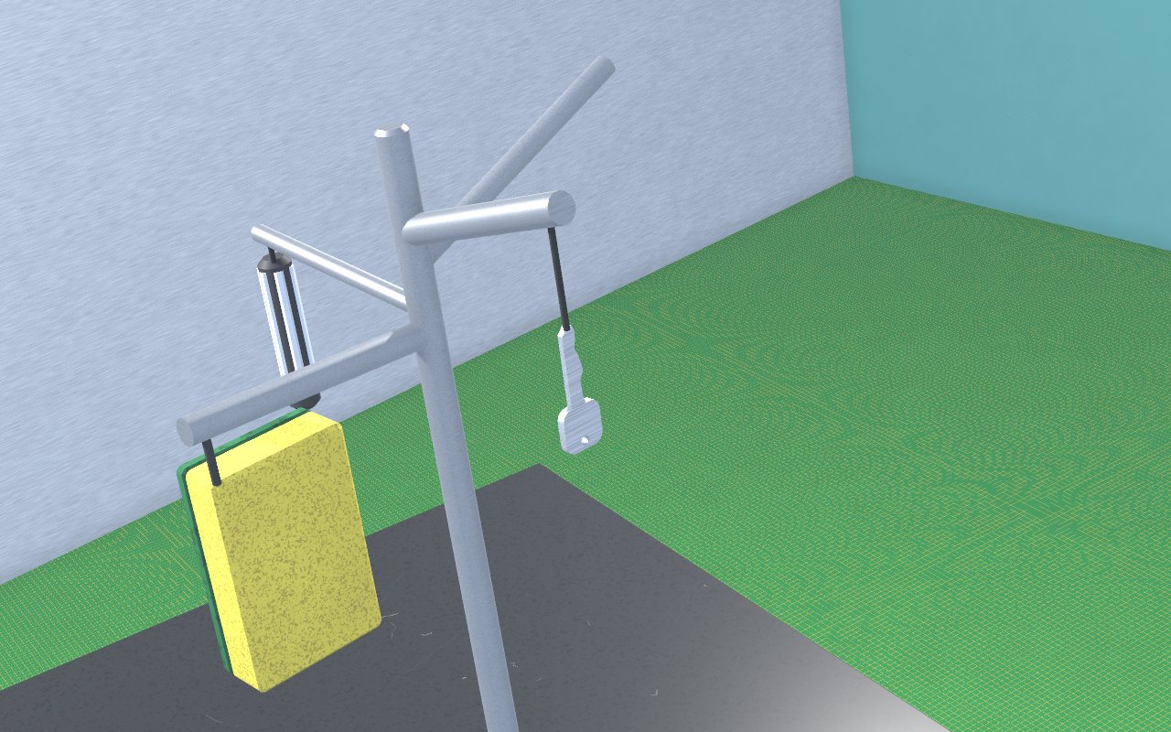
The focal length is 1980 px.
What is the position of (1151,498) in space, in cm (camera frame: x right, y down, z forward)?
(83.9, 19.6, 294.0)

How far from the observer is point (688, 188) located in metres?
3.97

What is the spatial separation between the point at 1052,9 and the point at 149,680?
9.376 feet

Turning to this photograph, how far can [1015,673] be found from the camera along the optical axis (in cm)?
259.5

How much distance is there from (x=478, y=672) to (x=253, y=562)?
0.486 feet

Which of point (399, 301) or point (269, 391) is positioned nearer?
point (269, 391)

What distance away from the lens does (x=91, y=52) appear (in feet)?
10.01

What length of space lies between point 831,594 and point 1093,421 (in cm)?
62.6

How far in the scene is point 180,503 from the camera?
3.34 m

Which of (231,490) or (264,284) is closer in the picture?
(231,490)

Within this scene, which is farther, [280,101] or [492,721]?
[280,101]

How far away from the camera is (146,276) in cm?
321.2

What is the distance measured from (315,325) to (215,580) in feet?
8.76

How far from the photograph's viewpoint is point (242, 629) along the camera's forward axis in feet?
2.65

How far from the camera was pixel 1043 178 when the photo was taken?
3889mm

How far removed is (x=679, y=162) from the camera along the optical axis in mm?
3936

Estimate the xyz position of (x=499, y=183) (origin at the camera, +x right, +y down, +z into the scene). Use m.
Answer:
(-0.036, -0.077, 0.837)
